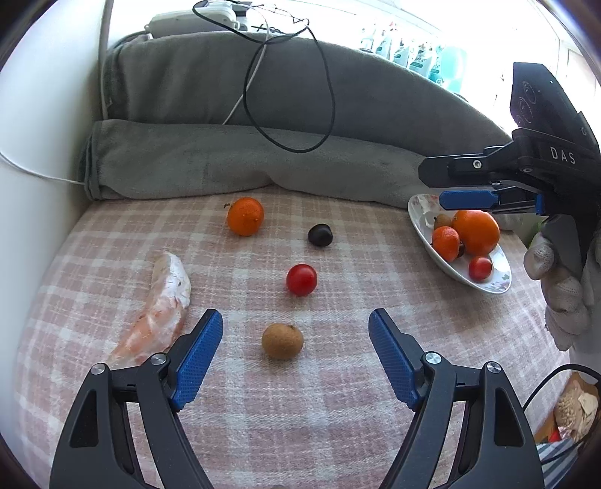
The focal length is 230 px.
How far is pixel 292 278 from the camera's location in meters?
0.174

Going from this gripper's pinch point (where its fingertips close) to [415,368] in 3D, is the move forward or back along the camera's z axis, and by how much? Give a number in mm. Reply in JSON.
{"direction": "back", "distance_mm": 64}

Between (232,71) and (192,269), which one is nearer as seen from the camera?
(192,269)

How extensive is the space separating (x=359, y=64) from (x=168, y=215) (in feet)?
0.951

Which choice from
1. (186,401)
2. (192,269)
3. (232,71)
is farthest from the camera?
(232,71)

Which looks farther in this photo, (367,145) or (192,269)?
(367,145)

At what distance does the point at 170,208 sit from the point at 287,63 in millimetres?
219

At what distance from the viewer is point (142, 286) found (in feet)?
0.520

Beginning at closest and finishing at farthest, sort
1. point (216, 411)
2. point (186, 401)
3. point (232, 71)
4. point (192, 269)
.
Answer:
point (186, 401) → point (216, 411) → point (192, 269) → point (232, 71)

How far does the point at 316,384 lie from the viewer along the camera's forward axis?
0.437 ft

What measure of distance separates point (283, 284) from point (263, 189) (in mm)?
142

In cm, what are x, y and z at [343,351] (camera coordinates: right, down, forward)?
(3.4, 7.3, 15.4)

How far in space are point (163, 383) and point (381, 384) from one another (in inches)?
5.47

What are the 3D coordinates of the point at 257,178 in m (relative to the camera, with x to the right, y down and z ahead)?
(-0.045, -0.084, 0.259)

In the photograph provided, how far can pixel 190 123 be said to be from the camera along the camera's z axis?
0.788 ft

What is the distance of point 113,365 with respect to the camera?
10.0 cm

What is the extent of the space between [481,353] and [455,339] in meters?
0.040

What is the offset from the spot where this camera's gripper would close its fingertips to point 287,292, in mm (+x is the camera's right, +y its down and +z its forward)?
(-7, -1, 53)

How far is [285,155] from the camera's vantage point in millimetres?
248

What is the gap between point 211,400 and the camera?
4.45 inches

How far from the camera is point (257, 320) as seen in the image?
0.530 feet

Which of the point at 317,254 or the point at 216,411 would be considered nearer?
the point at 216,411

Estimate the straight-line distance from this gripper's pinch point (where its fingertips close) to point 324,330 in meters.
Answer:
0.047

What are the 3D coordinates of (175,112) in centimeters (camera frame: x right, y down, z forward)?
(-15.7, -17.8, 23.1)

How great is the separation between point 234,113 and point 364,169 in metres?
0.181

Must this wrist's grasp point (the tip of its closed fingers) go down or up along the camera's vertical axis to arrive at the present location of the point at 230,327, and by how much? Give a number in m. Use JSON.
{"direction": "down", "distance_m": 0.020}

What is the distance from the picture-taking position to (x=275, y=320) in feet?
0.539
